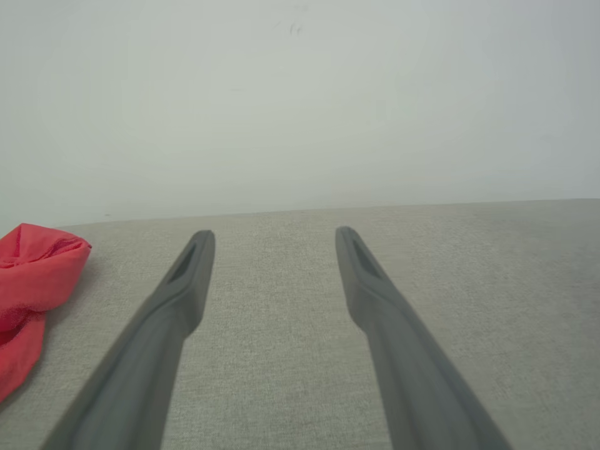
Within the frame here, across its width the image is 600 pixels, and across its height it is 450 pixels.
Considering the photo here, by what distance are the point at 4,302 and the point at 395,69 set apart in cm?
60.5

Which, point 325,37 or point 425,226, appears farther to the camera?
point 325,37

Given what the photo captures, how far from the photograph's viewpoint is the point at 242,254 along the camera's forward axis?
35.0cm

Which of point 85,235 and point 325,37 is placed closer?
point 85,235

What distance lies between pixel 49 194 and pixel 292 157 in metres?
0.471

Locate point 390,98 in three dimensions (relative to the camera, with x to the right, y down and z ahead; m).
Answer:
(0.166, -0.233, 0.560)

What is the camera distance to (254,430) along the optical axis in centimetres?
18.9

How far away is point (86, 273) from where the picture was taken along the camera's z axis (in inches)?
12.46

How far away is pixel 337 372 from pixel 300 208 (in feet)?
1.437

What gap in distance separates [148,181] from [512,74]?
0.722m

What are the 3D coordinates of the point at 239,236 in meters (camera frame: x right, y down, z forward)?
(-0.077, 0.015, 0.387)

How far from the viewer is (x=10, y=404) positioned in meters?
0.194

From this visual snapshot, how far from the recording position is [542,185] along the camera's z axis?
705 mm

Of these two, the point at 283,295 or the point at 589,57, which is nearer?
the point at 283,295

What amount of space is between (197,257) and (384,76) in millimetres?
556

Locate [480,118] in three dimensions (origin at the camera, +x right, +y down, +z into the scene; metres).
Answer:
(0.356, -0.211, 0.604)

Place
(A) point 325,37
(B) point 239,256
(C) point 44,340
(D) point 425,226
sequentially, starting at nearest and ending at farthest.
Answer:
1. (C) point 44,340
2. (B) point 239,256
3. (D) point 425,226
4. (A) point 325,37

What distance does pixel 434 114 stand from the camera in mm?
585

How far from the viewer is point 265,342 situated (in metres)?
0.243

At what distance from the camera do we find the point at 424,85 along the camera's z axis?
1.829 feet

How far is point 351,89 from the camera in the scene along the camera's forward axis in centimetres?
54.2

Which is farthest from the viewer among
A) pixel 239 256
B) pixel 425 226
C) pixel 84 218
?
pixel 84 218

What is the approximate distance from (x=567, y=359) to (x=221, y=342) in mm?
269
